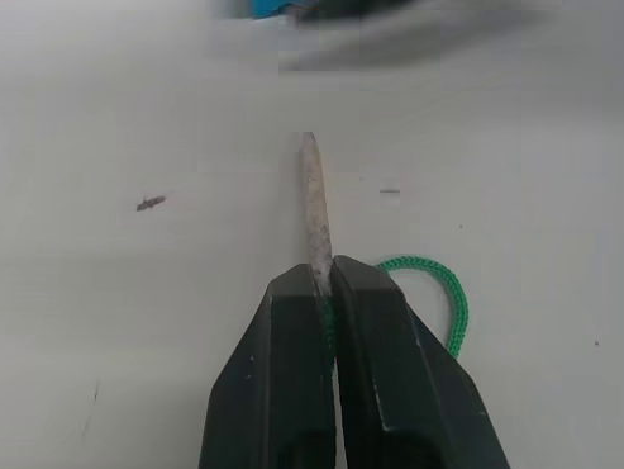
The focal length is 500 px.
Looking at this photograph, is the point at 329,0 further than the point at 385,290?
Yes

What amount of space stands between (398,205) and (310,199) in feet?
0.072

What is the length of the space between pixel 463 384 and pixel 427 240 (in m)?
0.055

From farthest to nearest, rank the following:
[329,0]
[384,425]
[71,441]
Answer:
[329,0], [71,441], [384,425]

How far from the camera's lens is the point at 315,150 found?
0.129 meters

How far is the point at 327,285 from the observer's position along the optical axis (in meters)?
0.093

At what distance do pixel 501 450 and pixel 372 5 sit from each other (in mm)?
116

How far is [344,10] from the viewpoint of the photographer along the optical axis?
0.136 meters

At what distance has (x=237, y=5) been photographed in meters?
0.162

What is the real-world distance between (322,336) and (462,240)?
60 mm

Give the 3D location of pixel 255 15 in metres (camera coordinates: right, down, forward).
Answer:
(-0.018, -0.070, 0.158)

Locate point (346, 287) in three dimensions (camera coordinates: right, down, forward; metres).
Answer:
(0.005, 0.008, 0.082)

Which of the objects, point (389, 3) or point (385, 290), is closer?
point (385, 290)

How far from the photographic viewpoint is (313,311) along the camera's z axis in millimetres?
76

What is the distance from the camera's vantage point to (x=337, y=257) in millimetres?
94

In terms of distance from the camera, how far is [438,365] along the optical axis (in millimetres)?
69

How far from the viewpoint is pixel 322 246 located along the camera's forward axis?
0.344ft
